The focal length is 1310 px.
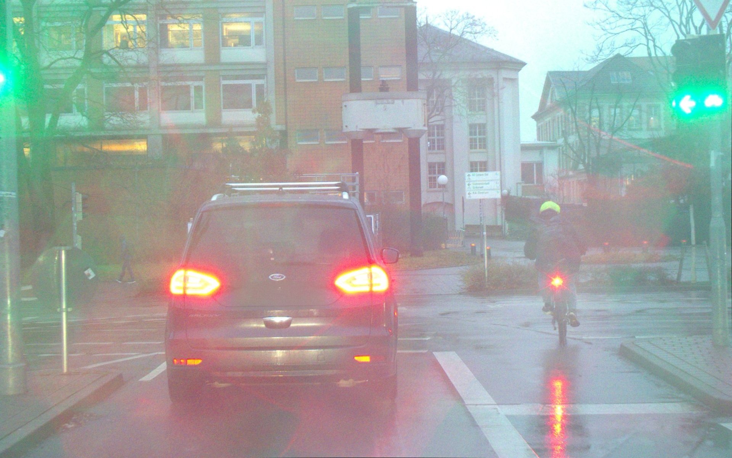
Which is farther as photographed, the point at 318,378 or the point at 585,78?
the point at 585,78

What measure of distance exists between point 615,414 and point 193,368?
334 centimetres

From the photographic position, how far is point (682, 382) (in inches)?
406

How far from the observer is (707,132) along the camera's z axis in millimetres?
10291

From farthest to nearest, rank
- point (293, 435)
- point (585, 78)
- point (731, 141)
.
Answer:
point (585, 78), point (731, 141), point (293, 435)

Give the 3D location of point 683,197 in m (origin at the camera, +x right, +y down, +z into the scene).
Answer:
(2.54, -0.21, 10.38)

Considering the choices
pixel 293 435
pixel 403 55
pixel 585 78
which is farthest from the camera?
pixel 403 55

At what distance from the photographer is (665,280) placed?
1039 cm

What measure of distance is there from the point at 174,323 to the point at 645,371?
3745 millimetres

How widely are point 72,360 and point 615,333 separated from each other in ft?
15.6

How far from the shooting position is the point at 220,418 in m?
9.60

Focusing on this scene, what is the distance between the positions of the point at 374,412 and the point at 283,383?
2.31 ft

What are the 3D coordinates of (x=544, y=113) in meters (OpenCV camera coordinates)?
(1.92, -1.17, 13.87)

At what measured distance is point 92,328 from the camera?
10497mm

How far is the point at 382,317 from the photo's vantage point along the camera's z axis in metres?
9.66

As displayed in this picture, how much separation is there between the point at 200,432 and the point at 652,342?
3.61m

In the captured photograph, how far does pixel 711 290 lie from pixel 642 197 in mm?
906

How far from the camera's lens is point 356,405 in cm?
954

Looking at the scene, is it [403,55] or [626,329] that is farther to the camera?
[403,55]

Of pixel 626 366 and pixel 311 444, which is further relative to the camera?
pixel 626 366

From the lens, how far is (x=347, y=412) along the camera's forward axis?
9.56m

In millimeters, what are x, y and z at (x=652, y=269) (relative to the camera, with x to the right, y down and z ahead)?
(2290, 356, 10366)

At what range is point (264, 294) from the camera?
958cm
